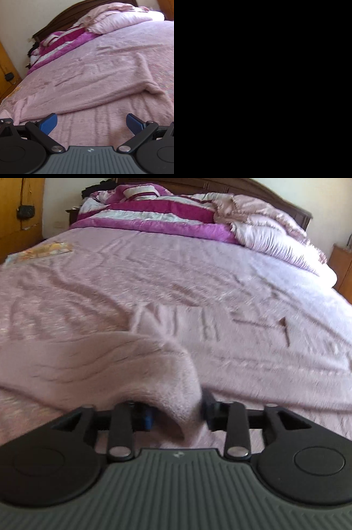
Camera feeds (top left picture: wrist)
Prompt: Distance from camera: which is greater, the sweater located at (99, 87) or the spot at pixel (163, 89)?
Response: The sweater located at (99, 87), I'd say.

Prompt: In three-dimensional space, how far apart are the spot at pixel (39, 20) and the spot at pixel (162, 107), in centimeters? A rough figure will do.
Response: Estimated: 243 cm.

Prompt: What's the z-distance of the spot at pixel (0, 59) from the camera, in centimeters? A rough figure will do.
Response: Roughly 198 cm.

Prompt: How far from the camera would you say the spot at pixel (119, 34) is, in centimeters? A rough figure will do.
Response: It's 80 cm away.

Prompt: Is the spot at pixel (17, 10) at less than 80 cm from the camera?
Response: no

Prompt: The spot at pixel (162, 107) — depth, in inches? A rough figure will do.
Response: Looks like 6 in.

